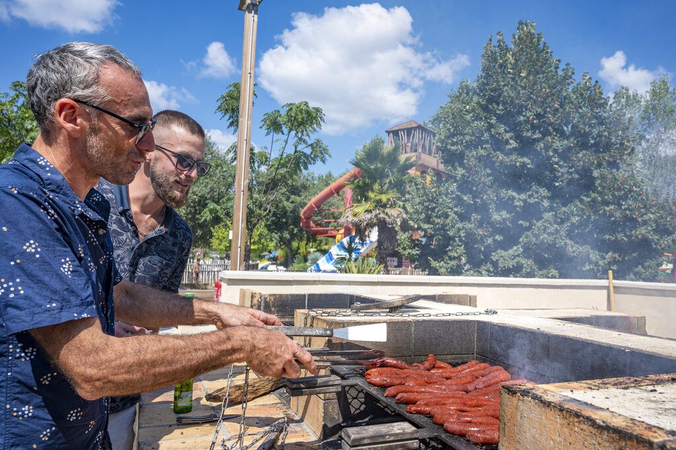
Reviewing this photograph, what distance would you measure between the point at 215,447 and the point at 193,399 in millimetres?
1599

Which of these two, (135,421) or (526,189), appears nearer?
(135,421)

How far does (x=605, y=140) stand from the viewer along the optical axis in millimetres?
17000

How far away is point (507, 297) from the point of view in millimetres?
9594

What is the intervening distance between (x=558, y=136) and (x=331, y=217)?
24325 mm

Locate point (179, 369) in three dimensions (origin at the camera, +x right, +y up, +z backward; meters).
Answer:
(-0.53, -0.48, -1.41)

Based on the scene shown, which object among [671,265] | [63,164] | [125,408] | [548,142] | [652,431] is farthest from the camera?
[671,265]

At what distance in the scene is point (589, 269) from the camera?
55.8ft

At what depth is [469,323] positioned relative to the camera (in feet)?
13.9

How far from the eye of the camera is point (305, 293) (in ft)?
19.4

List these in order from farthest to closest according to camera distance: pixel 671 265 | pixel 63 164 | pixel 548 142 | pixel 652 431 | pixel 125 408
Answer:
pixel 671 265
pixel 548 142
pixel 125 408
pixel 63 164
pixel 652 431

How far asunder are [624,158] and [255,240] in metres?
20.3

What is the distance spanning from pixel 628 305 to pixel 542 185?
8314 mm

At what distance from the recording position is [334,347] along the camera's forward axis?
3863mm

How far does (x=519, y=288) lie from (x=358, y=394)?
23.8 feet

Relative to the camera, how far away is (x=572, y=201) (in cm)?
1716

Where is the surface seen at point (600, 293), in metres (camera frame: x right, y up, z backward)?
(6.47, -1.69, -10.31)

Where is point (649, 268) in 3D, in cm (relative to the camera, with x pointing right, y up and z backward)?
(1238, -173, -1661)

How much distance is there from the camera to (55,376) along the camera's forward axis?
1251 mm

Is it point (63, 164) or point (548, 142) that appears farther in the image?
point (548, 142)

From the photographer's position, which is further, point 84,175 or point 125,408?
point 125,408

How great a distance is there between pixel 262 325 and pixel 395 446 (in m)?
0.93

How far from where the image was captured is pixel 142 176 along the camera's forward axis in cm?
317
